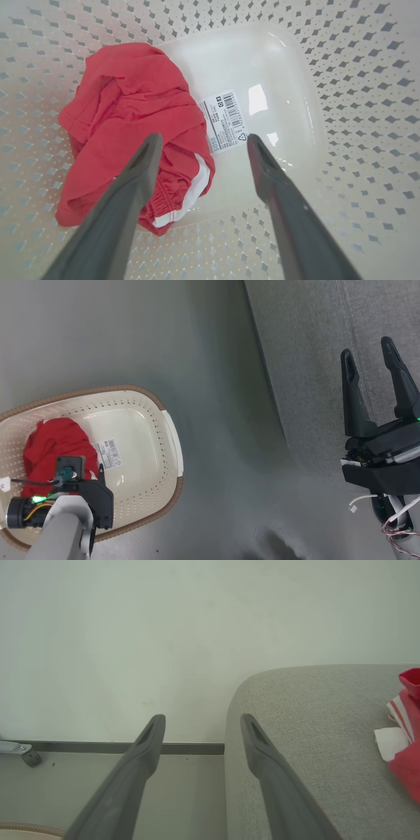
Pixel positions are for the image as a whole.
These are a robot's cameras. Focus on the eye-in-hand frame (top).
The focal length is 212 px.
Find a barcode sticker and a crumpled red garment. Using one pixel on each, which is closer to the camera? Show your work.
Barcode sticker: at (223, 121), depth ≈ 25.9 cm
Crumpled red garment: at (128, 110), depth ≈ 17.6 cm
Comparison: 17.6 < 25.9
Closer to the camera: crumpled red garment
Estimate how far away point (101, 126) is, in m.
0.169
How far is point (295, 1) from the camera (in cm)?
19.8
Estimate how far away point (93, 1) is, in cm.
15.4
